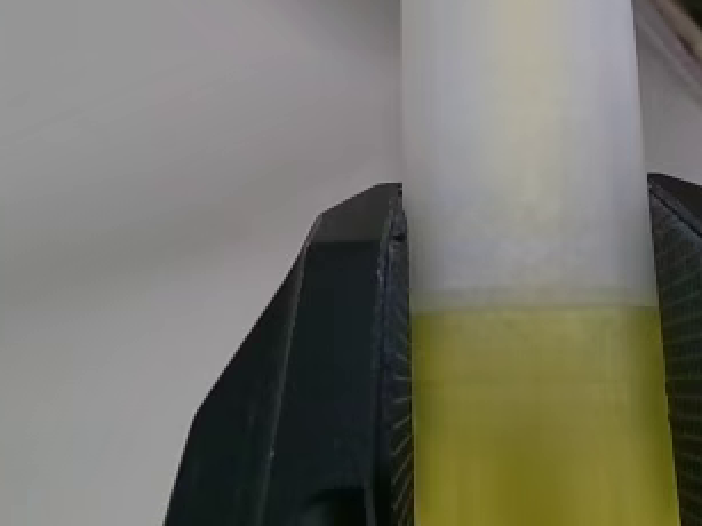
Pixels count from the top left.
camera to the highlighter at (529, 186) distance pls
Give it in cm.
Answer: approx. 8.5 centimetres
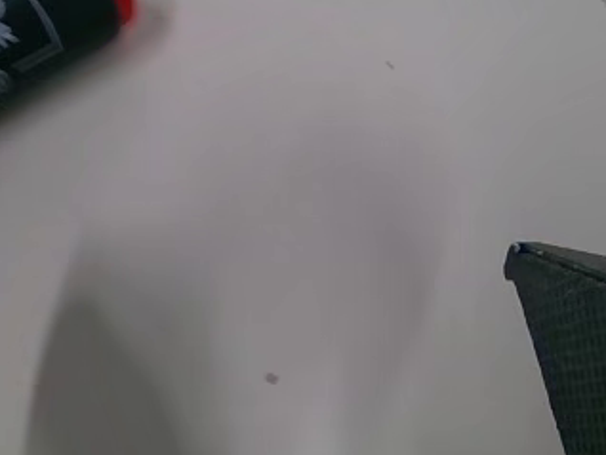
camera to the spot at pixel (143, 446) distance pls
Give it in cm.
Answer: approx. 10.5 centimetres
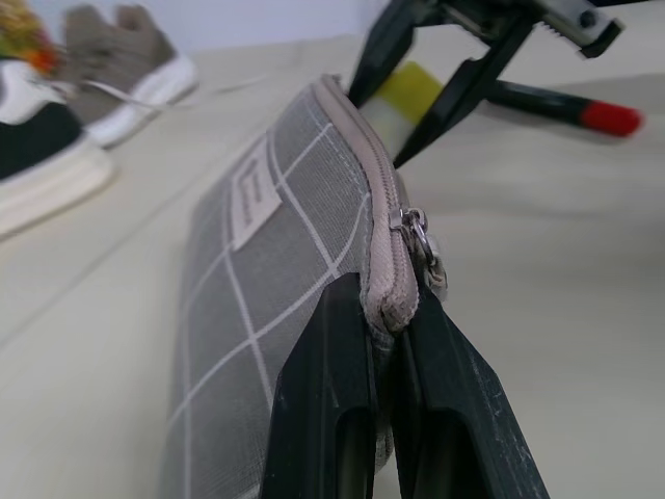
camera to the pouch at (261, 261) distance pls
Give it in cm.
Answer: approx. 14.6 centimetres
